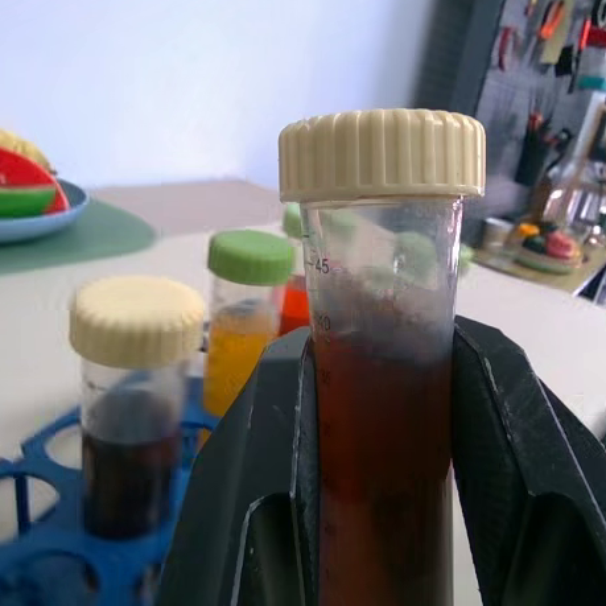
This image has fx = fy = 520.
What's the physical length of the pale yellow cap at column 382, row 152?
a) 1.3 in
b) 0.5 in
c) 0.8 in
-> a
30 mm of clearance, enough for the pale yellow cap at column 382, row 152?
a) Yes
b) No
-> a
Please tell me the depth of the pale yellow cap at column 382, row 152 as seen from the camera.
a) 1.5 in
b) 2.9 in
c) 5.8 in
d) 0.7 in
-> b
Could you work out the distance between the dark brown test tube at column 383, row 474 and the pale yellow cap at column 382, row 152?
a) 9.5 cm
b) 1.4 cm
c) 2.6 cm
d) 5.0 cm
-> d
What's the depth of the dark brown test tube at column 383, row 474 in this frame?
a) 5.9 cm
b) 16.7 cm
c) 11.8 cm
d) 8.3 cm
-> d
